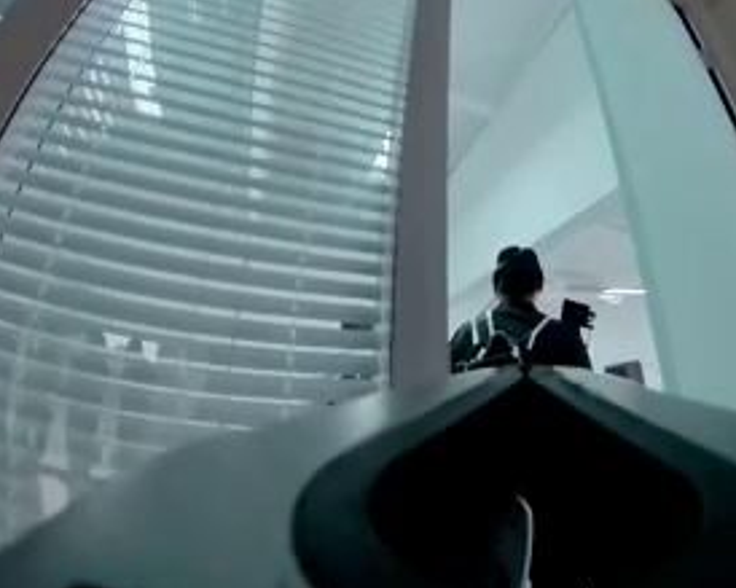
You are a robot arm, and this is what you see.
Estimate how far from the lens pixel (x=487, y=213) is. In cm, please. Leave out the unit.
327.7
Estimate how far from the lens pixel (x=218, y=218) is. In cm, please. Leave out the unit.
36.7
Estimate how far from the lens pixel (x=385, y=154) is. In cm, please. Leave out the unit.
41.5
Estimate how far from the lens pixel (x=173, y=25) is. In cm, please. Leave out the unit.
39.1
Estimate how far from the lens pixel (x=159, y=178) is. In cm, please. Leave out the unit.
36.1
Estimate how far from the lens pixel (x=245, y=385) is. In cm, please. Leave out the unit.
34.3
